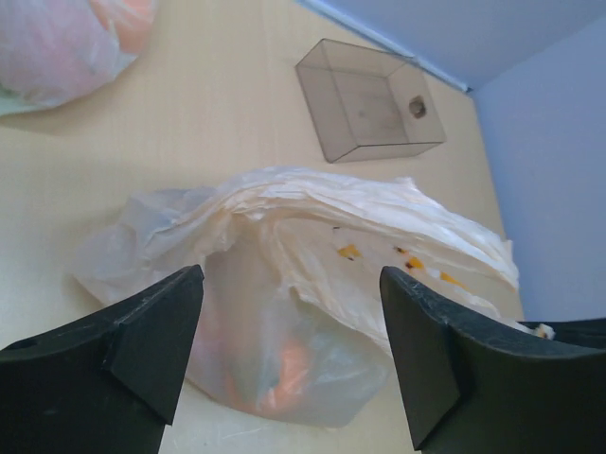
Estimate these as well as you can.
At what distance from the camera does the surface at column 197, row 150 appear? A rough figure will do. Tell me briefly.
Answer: Close to 40 centimeters.
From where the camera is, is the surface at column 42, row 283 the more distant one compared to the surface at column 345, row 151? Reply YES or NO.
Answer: NO
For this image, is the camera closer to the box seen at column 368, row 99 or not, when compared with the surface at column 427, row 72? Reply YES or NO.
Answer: YES
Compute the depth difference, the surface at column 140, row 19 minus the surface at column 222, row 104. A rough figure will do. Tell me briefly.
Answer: Around -11 centimeters, I think.
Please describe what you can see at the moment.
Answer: A crumpled, translucent white plastic bag lies open between the two black fingers of my gripper, with some orange showing through it. Behind it is a small, clear, open container, and part of another plastic bag is visible at the upper left. Everything sits on a pale surface, with a bluish-white panel or wall at the upper right.
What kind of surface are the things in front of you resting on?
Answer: A pale, wood-like tabletop
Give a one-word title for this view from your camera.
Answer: Bags
